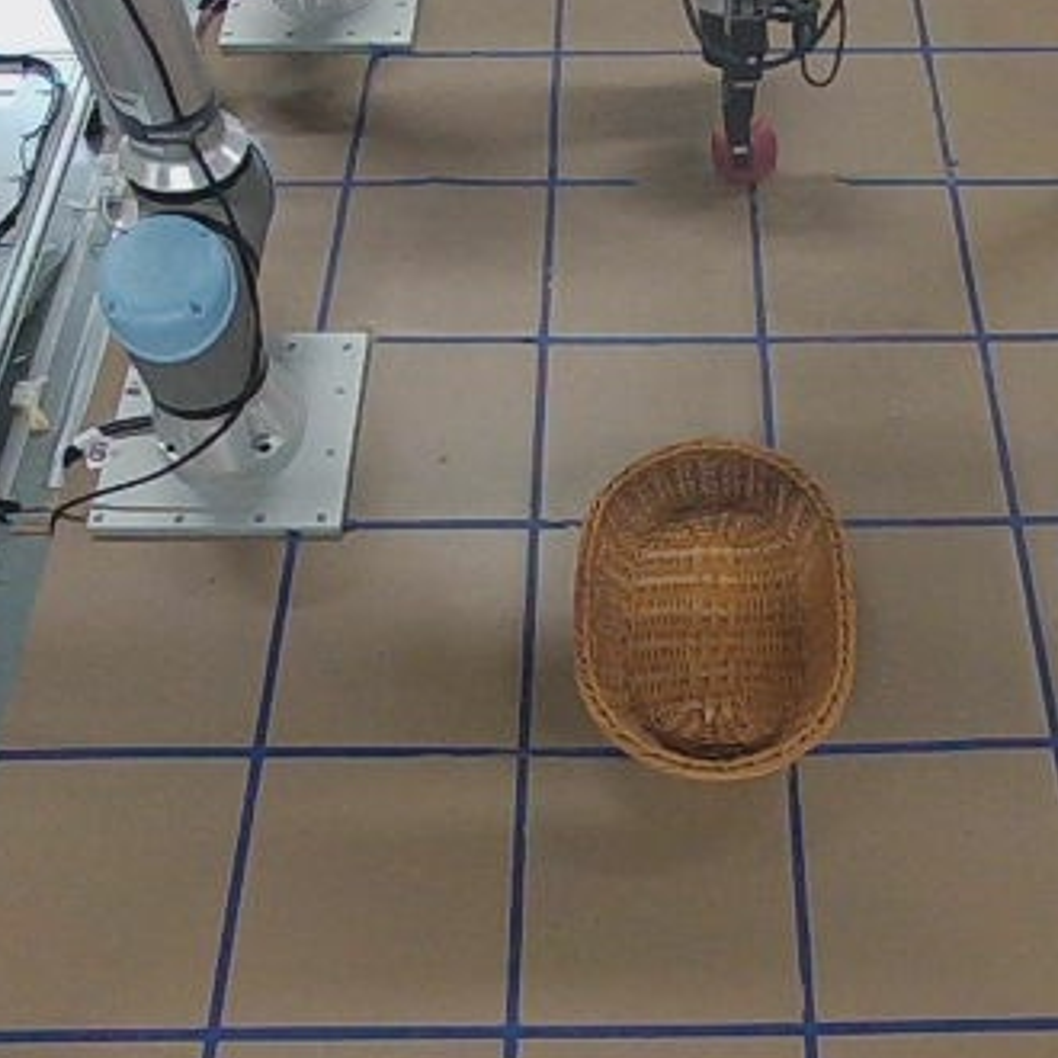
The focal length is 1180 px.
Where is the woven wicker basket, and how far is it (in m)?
(716, 620), 1.106 m
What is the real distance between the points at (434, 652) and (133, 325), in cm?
38.7
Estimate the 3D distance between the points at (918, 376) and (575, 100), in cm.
58.9
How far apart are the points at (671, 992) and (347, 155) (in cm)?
105.5
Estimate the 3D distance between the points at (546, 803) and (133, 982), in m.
0.36
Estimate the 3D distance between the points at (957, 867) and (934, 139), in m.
0.91
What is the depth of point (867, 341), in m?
1.30
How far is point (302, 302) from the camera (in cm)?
132.6
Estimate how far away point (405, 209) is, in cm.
139.4
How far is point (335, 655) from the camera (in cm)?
111.6
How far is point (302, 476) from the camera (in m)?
1.20
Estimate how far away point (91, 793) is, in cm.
104.8
